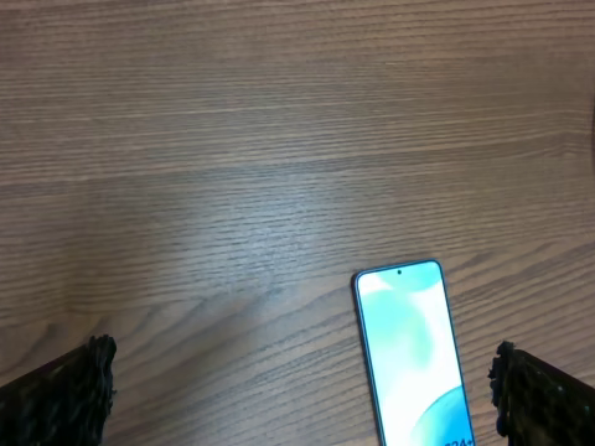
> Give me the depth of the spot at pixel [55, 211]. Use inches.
About 10.5 in.
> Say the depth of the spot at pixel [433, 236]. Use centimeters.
About 33.3 cm.
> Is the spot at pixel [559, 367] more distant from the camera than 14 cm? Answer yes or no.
Yes.
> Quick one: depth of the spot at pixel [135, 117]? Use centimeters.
About 28.8 cm.
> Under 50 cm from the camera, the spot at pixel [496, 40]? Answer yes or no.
Yes.
